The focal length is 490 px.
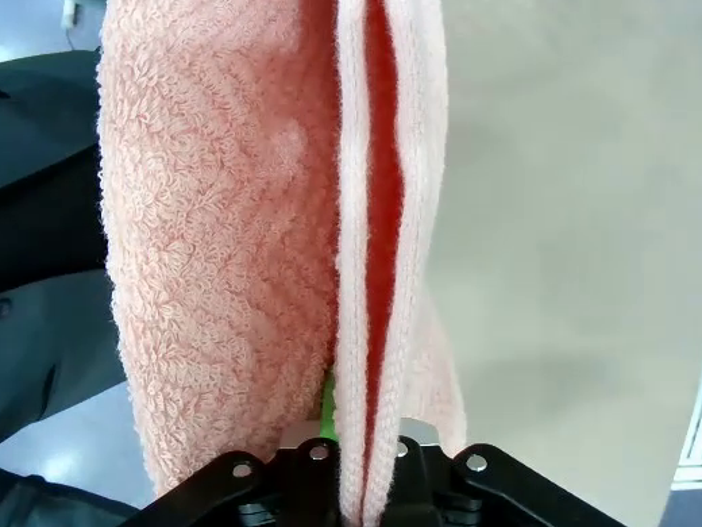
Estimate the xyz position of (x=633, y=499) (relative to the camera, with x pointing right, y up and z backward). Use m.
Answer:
(0.339, -0.285, -0.472)

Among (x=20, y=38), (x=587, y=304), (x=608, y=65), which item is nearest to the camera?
(x=608, y=65)

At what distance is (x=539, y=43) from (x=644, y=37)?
0.112 meters

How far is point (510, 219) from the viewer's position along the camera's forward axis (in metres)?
0.456

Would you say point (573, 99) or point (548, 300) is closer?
point (573, 99)

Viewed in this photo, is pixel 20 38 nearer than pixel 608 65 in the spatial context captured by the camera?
No

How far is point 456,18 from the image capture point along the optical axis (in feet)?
1.416

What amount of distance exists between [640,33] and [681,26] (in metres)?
0.049

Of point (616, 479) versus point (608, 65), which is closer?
point (608, 65)

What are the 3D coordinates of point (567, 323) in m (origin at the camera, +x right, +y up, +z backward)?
(0.219, -0.061, -0.460)

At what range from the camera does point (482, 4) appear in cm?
42.2

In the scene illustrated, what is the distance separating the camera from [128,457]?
6.209 feet

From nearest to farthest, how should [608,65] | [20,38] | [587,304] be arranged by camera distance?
[608,65] < [587,304] < [20,38]

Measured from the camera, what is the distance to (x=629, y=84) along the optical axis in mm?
398

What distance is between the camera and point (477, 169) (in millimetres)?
456

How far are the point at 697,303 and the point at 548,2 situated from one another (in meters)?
0.341

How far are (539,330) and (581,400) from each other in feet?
0.315

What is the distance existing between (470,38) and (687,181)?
0.260 meters

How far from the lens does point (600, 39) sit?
39.7cm

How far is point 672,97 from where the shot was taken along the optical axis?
0.388 m

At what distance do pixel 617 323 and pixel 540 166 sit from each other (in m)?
0.178

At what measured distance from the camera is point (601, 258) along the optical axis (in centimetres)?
43.9

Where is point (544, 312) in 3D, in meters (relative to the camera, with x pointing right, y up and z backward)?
(0.194, -0.050, -0.464)
